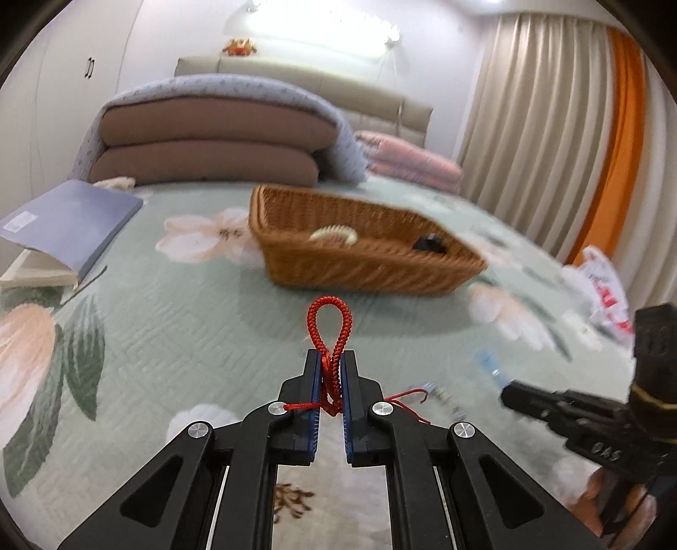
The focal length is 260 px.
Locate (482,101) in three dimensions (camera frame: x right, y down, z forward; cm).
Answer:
(130.9, -164.6, 156.3)

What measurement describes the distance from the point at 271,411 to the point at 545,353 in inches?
14.66

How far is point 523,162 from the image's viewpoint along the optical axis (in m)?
1.364

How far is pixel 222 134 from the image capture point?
0.505 metres

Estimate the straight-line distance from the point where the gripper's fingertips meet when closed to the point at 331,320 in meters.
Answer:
0.107

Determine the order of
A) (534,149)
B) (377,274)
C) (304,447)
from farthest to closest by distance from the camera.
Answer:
(534,149)
(377,274)
(304,447)

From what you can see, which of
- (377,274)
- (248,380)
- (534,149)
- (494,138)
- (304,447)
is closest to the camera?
(304,447)

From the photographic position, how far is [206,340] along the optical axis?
0.184 metres

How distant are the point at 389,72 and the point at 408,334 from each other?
2.198 m

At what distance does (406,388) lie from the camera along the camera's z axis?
0.190m

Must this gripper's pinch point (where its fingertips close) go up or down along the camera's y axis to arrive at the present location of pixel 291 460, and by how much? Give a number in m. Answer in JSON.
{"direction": "down", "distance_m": 0.019}

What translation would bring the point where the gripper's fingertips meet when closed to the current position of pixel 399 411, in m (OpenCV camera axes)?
(0.022, 0.006, -0.052)

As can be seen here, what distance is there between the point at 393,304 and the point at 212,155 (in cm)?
53.8

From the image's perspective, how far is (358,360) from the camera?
0.205 meters

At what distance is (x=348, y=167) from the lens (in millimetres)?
735

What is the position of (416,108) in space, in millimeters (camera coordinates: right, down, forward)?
(655, -1414, 1614)

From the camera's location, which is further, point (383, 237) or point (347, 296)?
point (383, 237)

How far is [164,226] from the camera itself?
32.1 cm

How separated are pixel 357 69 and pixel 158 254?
80.52 inches

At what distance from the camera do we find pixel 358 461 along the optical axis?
68 mm

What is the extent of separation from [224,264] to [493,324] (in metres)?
0.341

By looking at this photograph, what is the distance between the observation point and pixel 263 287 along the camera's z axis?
0.255 m

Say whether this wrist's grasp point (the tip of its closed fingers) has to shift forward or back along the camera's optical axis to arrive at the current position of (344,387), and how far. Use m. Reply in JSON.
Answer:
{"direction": "back", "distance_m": 0.034}

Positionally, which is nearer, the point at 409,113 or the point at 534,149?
the point at 534,149

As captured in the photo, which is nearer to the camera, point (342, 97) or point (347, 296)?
point (347, 296)

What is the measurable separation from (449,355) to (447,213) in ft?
2.526

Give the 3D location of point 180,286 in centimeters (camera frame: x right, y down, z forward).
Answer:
(-15.0, -0.3, 22.5)
